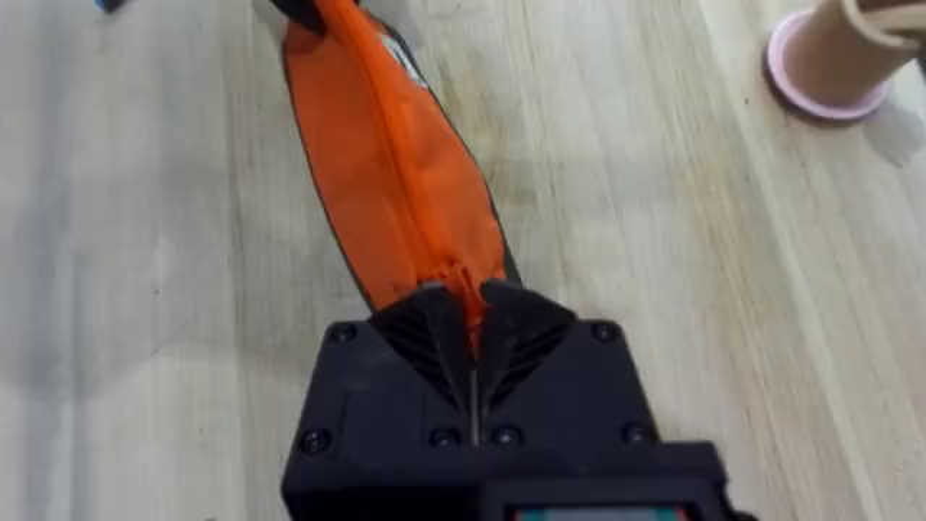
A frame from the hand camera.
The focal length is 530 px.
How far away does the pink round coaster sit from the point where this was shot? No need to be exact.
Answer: Estimated at 13 inches.
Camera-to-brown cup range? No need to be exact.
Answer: Estimated at 12 inches.
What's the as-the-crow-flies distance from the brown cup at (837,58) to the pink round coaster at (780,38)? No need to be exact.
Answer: Around 2 inches, point to point.
